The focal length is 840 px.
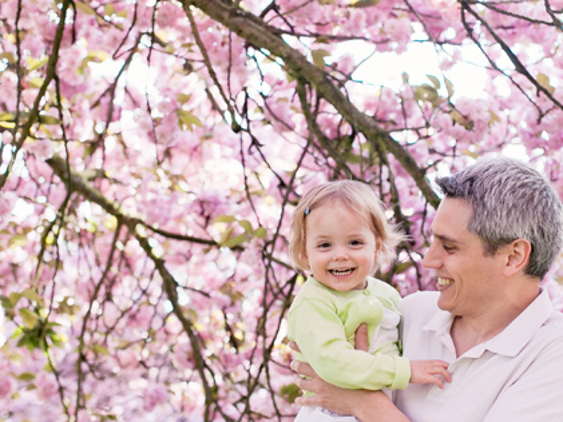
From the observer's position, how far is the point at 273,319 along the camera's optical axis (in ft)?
13.7

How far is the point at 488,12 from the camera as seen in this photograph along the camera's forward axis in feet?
11.9

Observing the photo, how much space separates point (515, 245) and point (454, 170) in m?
2.09

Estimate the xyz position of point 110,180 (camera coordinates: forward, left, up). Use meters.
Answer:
(3.88, 0.78, 0.14)

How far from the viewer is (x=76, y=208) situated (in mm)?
3846

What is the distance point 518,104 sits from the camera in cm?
374

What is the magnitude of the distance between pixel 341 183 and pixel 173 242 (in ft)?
9.44

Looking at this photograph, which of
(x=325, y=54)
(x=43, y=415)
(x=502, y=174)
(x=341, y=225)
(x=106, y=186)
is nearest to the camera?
(x=502, y=174)

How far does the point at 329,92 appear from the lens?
262 cm

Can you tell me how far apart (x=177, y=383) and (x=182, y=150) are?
5.77 feet

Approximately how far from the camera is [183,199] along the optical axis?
4287mm

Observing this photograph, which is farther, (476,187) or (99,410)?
(99,410)

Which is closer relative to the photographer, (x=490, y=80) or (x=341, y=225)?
(x=341, y=225)

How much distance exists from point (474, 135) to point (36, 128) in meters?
1.78

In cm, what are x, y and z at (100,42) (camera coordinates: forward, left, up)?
(401, 85, 79)

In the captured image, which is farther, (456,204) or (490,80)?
(490,80)

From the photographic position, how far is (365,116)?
264 cm

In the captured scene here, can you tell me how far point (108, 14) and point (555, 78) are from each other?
196cm

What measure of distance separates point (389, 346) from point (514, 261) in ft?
1.11

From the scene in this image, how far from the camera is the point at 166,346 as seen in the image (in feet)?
16.4

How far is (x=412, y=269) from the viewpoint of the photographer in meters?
3.20

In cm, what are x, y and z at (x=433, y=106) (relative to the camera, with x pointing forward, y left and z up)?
(319, -58, 40)

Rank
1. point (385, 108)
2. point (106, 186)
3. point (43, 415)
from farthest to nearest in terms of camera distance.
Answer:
1. point (43, 415)
2. point (106, 186)
3. point (385, 108)
